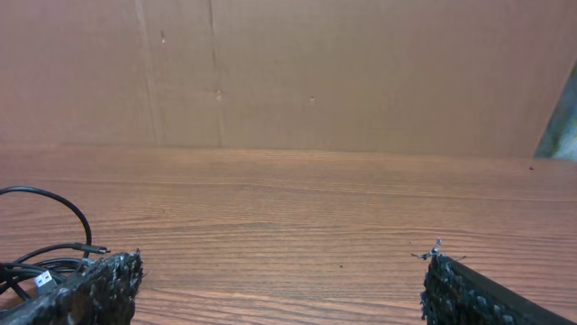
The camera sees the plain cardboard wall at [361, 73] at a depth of 56 cm.
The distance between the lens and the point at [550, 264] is 34 cm.
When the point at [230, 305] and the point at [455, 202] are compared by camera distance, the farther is the point at [455, 202].
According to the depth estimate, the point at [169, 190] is 48 cm from the camera.
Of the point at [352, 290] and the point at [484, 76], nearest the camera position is the point at [352, 290].
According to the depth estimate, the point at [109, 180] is 51 cm from the camera.
